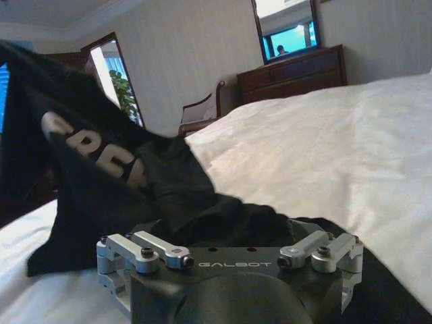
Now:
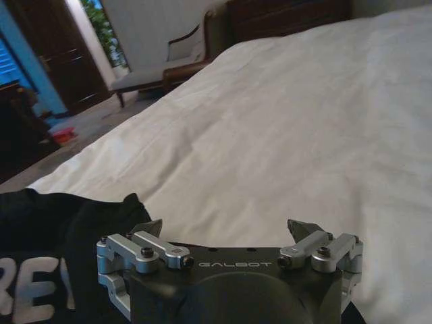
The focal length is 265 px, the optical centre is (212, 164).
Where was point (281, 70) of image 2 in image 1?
[285, 117]
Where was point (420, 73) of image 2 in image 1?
[396, 110]
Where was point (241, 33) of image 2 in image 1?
[249, 100]
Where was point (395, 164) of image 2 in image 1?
[375, 161]
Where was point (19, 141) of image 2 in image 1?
[35, 188]
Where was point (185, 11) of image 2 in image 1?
[200, 81]
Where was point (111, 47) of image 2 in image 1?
[130, 111]
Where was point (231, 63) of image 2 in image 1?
[242, 115]
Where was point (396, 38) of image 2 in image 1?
[379, 93]
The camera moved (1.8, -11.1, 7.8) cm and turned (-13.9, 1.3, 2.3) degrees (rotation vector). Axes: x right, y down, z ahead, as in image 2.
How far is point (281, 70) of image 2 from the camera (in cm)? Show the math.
Match in image 1: (285, 117)
Lens distortion: small
Without the rotation = (285, 117) rotated by (13.9, -1.3, -2.3) degrees = (281, 44)
Disparity in y = 44 - 70 = -26 px
Pixels from centre = 44 - 164 = -120 px
Depth = (focal length * move down - pixels from centre * move ahead) / disparity = (265 * (-11.1) - (-120) * 7.8) / (-26) = (-2941.5 - (-936)) / (-26) = -2005.5 / (-26) = 77.1 cm
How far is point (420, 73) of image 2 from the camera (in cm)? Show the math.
Match in image 1: (396, 110)
Lens distortion: small
Without the rotation = (396, 110) rotated by (13.9, -1.3, -2.3) degrees = (399, 32)
Disparity in y = 32 - 73 = -41 px
Pixels from centre = 32 - 164 = -132 px
Depth = (focal length * move down - pixels from centre * move ahead) / disparity = (265 * (-11.1) - (-132) * 7.8) / (-41) = (-2941.5 - (-1029.6)) / (-41) = -1911.9 / (-41) = 46.6 cm
